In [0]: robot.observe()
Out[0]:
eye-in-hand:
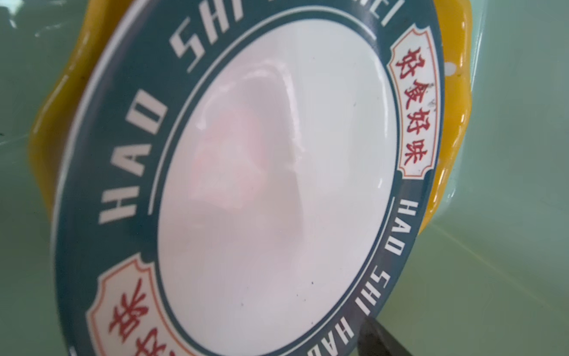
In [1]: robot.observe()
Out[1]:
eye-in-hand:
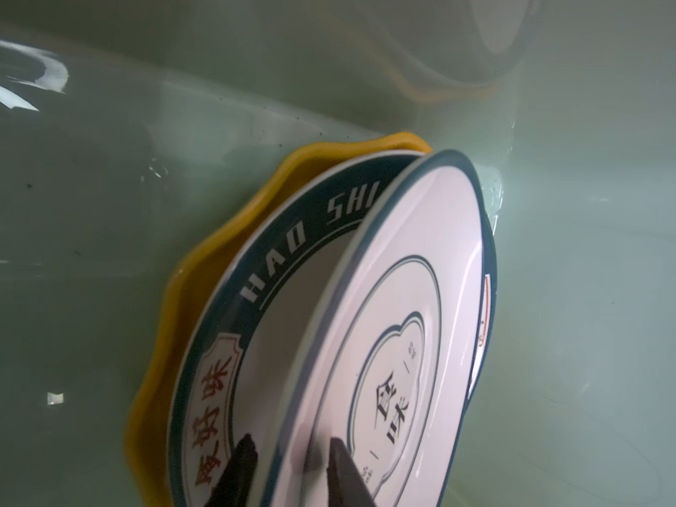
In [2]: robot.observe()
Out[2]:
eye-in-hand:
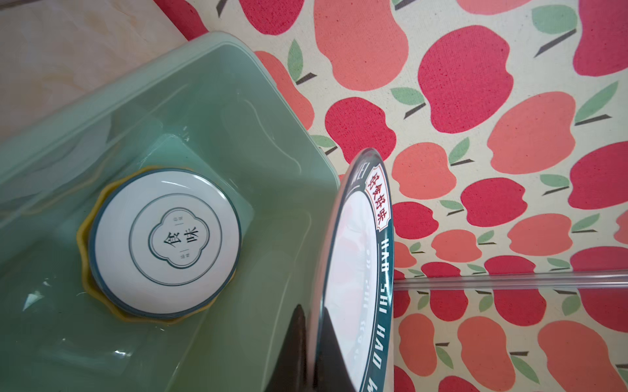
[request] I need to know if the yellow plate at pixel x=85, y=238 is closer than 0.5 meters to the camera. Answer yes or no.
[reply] Yes
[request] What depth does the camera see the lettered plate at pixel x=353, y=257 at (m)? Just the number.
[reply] 0.181
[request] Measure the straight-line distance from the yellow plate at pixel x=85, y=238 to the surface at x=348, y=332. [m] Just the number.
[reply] 0.279
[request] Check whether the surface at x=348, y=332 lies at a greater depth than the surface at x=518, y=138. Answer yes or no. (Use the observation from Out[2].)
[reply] No
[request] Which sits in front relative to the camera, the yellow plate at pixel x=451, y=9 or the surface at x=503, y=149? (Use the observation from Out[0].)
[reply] yellow plate at pixel x=451, y=9
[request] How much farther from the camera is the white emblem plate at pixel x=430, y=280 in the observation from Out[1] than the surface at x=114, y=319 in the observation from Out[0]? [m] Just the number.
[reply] 0.087
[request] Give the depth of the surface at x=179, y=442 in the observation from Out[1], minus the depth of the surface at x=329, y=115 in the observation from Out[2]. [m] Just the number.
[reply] -0.396
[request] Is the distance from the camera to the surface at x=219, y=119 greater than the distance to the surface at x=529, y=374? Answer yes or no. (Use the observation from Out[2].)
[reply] No
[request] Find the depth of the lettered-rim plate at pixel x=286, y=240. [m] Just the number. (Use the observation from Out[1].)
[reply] 0.101
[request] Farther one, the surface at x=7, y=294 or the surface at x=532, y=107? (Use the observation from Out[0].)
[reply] surface at x=532, y=107
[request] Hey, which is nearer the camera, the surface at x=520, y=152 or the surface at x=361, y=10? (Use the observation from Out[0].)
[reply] surface at x=361, y=10
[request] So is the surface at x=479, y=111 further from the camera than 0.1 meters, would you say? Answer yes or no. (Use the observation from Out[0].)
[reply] Yes
